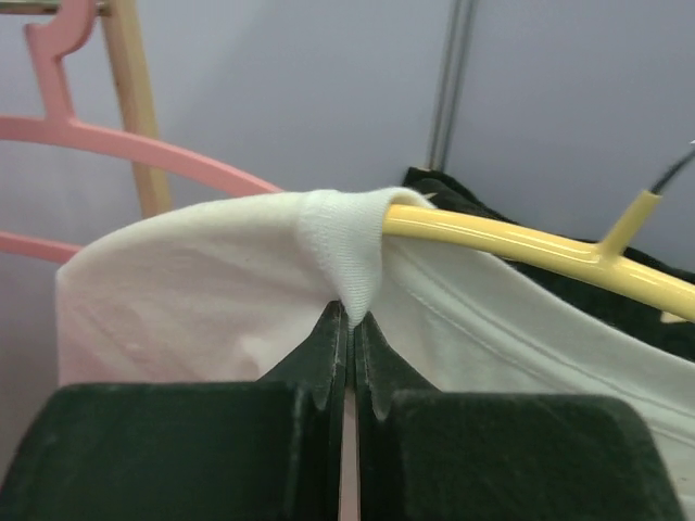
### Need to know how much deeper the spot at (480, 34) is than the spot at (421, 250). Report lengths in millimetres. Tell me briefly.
by 525 mm

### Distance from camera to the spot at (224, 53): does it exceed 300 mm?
Yes.

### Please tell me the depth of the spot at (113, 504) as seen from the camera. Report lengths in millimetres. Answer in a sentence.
Its depth is about 29 mm.

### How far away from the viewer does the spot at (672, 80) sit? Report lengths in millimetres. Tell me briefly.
Maybe 502 mm.

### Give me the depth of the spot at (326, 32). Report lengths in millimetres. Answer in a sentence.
It's about 544 mm away.

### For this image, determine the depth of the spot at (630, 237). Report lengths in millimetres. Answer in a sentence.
I'd say 100 mm.

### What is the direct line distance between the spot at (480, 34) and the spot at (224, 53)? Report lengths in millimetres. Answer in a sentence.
It comes to 407 mm.

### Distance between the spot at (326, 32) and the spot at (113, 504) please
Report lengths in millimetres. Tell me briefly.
Approximately 605 mm.

